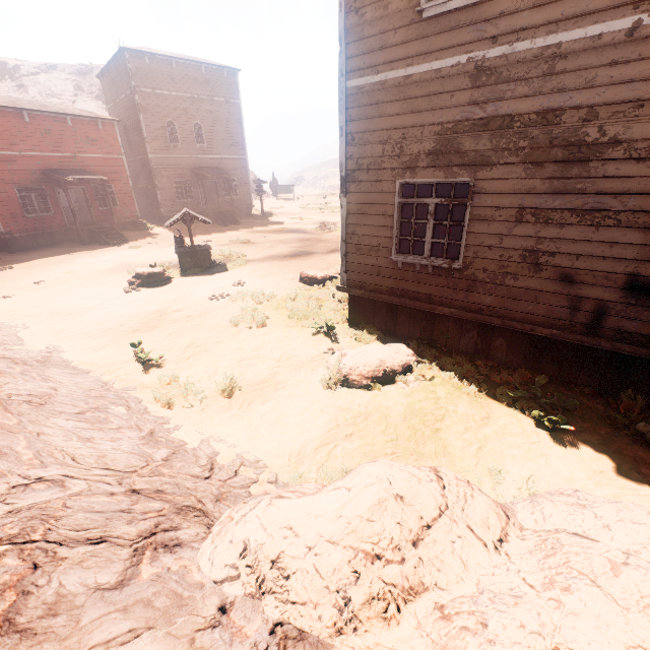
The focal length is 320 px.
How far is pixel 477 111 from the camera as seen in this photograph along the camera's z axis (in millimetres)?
5074

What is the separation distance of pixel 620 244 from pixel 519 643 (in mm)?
5252

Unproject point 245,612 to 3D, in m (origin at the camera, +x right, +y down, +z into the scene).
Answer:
(-0.39, 1.42, 1.61)

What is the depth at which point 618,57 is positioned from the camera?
402cm

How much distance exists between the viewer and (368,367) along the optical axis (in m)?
5.89

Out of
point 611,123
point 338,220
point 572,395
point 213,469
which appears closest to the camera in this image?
point 213,469

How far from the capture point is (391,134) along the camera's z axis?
19.7 feet

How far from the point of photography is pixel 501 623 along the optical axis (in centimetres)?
154

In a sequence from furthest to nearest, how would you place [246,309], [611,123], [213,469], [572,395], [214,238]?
1. [214,238]
2. [246,309]
3. [572,395]
4. [611,123]
5. [213,469]

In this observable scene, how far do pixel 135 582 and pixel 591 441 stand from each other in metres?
5.52

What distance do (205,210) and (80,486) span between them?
92.0 ft

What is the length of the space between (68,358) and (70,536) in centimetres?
647

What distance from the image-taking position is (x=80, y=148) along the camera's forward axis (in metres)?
19.9

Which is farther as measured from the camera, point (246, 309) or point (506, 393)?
point (246, 309)

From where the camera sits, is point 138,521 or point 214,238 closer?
point 138,521

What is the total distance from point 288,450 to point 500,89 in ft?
20.0

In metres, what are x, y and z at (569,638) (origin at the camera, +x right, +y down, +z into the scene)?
(1.09, 1.40, 1.45)

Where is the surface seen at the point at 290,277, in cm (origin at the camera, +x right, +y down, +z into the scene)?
(-128, -178, 1225)

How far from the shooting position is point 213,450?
4.43 meters

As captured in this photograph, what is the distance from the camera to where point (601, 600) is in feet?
5.25

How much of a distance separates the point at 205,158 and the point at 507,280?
27172mm

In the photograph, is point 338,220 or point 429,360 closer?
point 429,360

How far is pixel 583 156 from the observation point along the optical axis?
14.8ft
